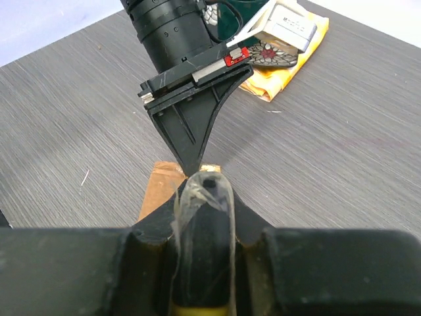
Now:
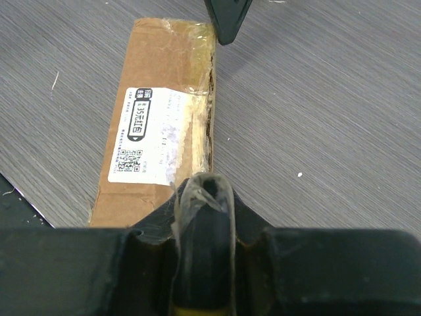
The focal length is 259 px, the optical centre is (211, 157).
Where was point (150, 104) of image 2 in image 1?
hidden
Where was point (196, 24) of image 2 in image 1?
moved
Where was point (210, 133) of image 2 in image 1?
hidden
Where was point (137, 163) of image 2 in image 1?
hidden
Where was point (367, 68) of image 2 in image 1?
[353, 174]
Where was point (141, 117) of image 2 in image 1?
hidden
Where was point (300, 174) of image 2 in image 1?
hidden
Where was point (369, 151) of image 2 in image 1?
hidden
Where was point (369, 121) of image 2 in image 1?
[354, 226]
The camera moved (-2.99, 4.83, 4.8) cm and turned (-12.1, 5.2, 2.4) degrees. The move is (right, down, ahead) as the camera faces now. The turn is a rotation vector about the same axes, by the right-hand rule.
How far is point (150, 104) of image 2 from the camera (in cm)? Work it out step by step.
Match in image 1: hidden, so can't triangulate
Depth by eye ≈ 19.3 cm
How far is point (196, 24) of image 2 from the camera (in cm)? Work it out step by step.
Match in image 1: it moved, so can't triangulate
Depth by eye ≈ 22.2 cm
